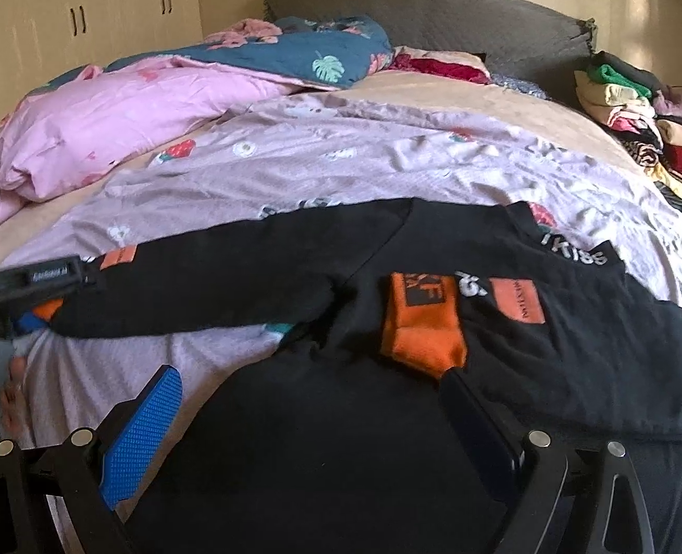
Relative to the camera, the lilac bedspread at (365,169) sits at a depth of 39.5 centimetres.
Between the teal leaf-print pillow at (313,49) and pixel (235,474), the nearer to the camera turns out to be pixel (235,474).
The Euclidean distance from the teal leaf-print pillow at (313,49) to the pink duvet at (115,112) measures 63.1 centimetres.
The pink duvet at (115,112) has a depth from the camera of 44.5 centimetres.
